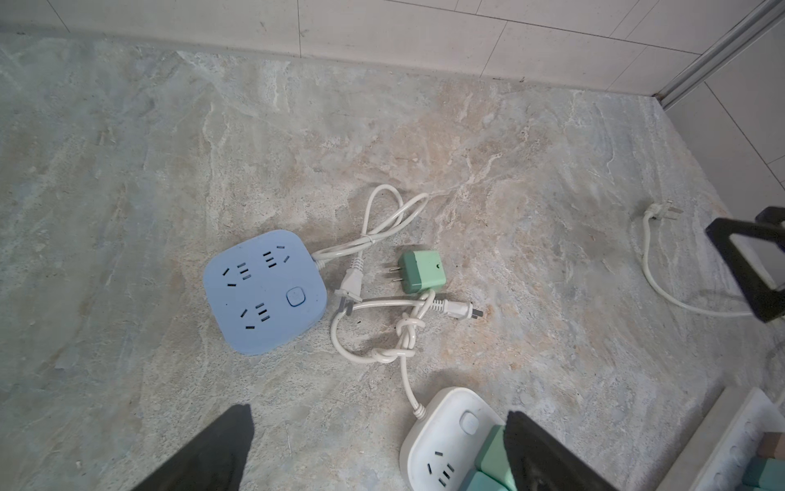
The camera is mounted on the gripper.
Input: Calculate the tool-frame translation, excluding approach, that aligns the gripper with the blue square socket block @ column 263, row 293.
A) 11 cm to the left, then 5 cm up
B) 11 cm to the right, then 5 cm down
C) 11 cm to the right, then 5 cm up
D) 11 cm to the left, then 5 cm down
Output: D
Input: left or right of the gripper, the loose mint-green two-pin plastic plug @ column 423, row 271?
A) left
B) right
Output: B
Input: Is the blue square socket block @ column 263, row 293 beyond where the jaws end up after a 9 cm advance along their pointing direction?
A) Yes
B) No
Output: A
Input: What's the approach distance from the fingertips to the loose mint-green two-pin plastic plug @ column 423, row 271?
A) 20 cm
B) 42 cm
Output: A
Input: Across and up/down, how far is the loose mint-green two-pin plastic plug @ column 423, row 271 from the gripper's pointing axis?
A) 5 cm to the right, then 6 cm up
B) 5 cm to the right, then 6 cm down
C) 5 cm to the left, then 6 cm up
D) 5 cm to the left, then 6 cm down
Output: B
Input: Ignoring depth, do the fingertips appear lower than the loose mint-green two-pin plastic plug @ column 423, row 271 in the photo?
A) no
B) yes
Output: B
